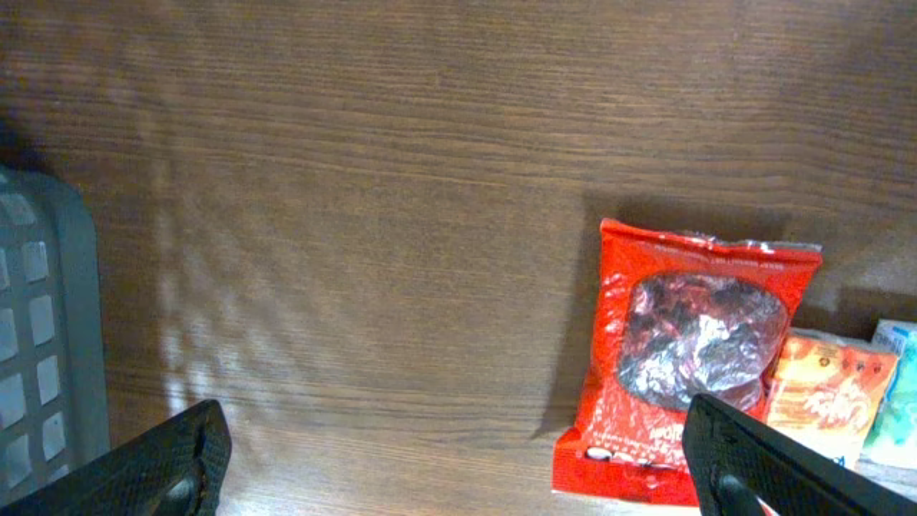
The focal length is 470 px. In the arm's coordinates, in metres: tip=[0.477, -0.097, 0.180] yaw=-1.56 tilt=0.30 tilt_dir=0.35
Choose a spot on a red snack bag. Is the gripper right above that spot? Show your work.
Red snack bag: at (698, 294)
Where the gripper would land: (491, 261)
Error right in the image ≈ 0.110 m
Error up in the image ≈ -0.009 m
Image right, in the arm's axes = (cos(yaw), sin(yaw)) = (cos(-1.56), sin(-1.56)) = (0.011, -1.000)
Image up, in the arm's axes = (-sin(yaw), cos(yaw)) = (1.000, 0.011)
Move = error right × image right + error up × image up = 0.110 × (0.011, -1.000) + (-0.009) × (1.000, 0.011) = (-0.008, -0.110) m
New position = tip + move = (0.477, -0.097) + (-0.008, -0.110) = (0.469, -0.207) m
Length of the move = √((-0.008)² + (-0.110)²) = 0.110 m
Lined up (within 0.02 m)? 0.110 ≥ 0.02, so no
